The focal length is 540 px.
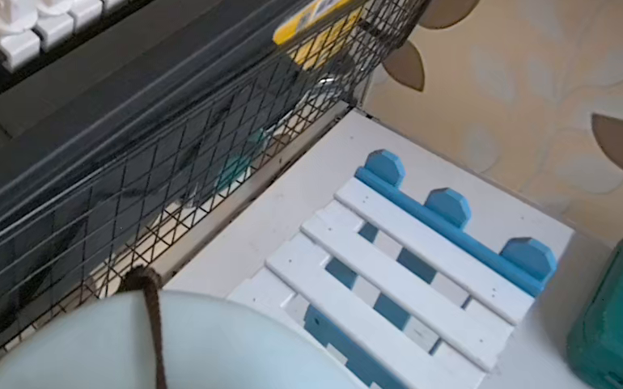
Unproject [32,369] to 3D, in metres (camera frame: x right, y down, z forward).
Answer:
(-0.057, 0.035, 0.105)

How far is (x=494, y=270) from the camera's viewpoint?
0.316 meters

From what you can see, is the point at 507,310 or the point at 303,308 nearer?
the point at 303,308

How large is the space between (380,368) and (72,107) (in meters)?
0.191

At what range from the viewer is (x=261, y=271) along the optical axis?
0.280 meters

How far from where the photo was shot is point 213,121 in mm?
187

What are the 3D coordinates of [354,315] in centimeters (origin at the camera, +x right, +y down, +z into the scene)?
(1.6, 5.2, 27.6)

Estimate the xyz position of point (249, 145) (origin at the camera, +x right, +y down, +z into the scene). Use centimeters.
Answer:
(-2.8, -2.0, 24.2)

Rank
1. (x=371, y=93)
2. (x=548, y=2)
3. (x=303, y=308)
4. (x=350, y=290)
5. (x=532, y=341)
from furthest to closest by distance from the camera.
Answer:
(x=371, y=93) > (x=548, y=2) > (x=532, y=341) > (x=350, y=290) > (x=303, y=308)

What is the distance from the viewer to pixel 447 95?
2.756 ft

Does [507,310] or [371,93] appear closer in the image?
[507,310]

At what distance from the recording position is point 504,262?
12.43 inches

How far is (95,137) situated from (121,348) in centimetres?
4.9

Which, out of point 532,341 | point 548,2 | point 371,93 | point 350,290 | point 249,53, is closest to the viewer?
point 249,53

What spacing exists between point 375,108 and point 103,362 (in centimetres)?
82.8

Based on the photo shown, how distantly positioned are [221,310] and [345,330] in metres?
0.155

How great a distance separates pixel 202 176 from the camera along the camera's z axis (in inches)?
8.43

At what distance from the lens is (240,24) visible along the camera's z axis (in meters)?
0.160

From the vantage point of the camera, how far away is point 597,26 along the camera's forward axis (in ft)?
2.329

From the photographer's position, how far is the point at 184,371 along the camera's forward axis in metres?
0.110

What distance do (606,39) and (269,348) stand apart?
0.698m

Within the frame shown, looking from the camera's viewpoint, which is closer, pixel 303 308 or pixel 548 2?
pixel 303 308

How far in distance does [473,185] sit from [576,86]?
153 millimetres
